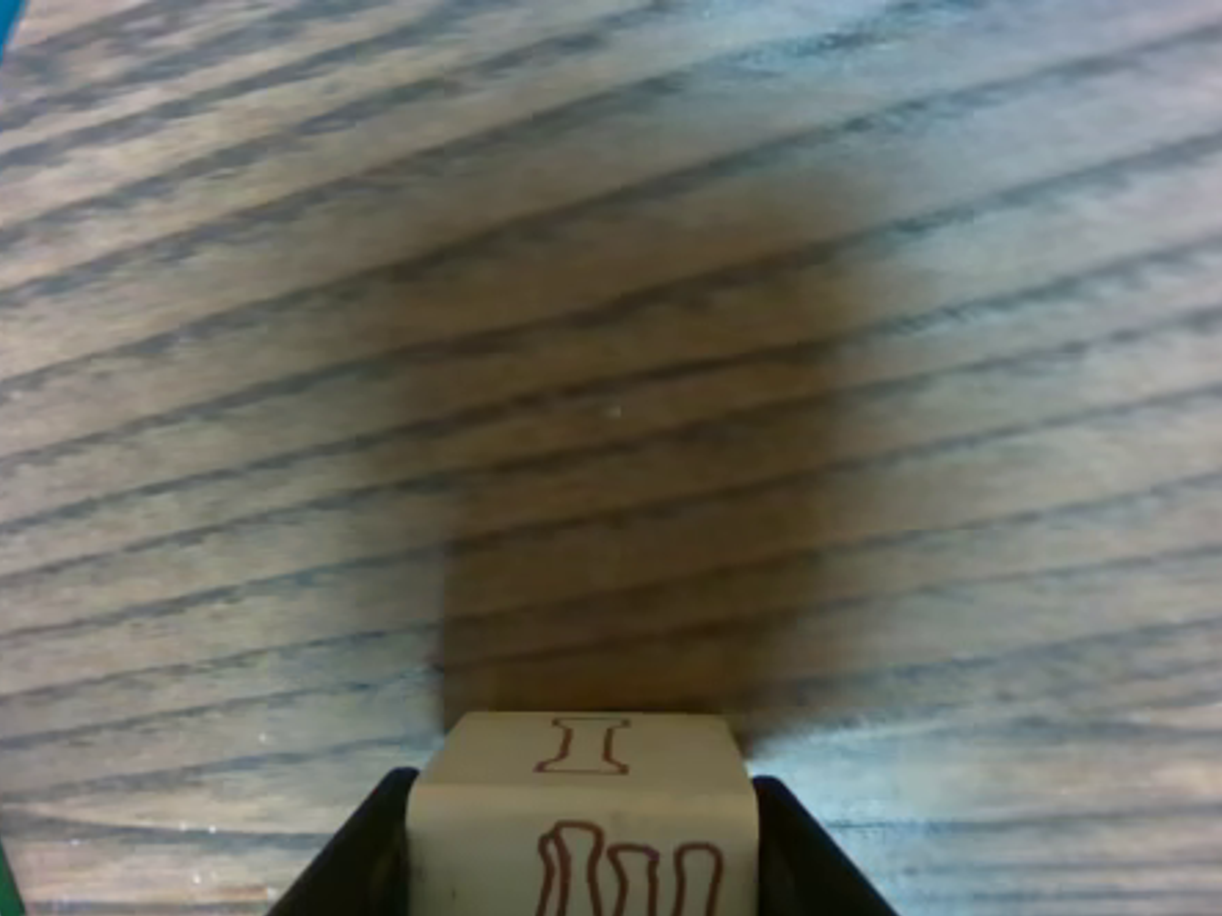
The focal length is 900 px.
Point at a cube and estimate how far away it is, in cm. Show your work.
Location: (580, 812)
Edges: (409, 852), (757, 852)
Size in pixels = 757 − 409 = 348 px
Real size ≈ 3.1 cm
Distance from the camera = focal length × real size ÷ size in pixels = 900 × 3.1 ÷ 348 = 8.0 cm
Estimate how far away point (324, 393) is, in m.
0.10
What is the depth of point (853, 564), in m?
0.10
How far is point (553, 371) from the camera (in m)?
0.10
